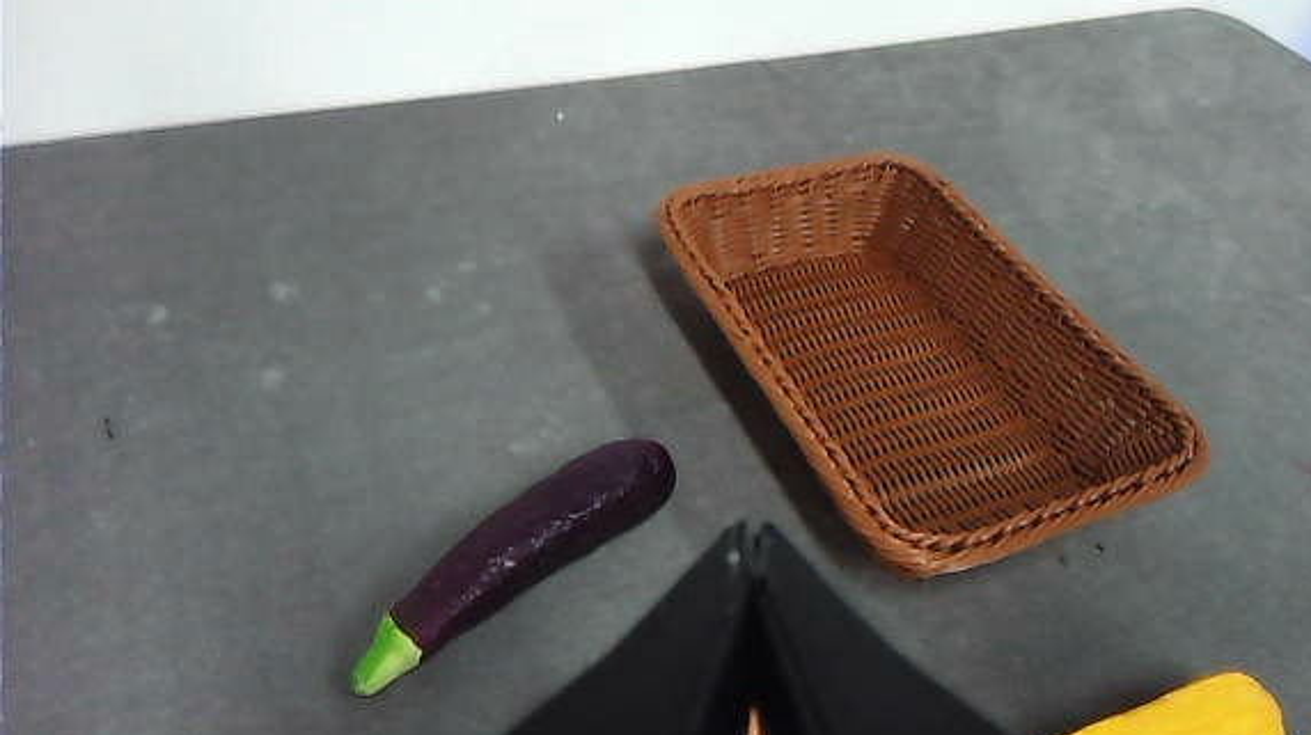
How wide do my fingers need to spread to hold the eggplant seen at column 509, row 539? Report lengths in cm. Format: JSON
Answer:
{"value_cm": 3.5}
camera to the eggplant seen at column 509, row 539 distance pls
Report lengths in cm. Format: JSON
Answer:
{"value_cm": 45.5}
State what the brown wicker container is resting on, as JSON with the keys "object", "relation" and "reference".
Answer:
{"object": "brown wicker container", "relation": "on", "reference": "grey tabletop"}
Next: overall length of the eggplant seen at column 509, row 539. Report lengths in cm. Format: JSON
Answer:
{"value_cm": 15.5}
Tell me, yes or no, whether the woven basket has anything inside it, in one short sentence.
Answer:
No, the woven basket is empty.
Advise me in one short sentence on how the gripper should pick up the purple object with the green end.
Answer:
Close the jaws across the narrow width of its purple body, near the middle, so it stays balanced when lifted.
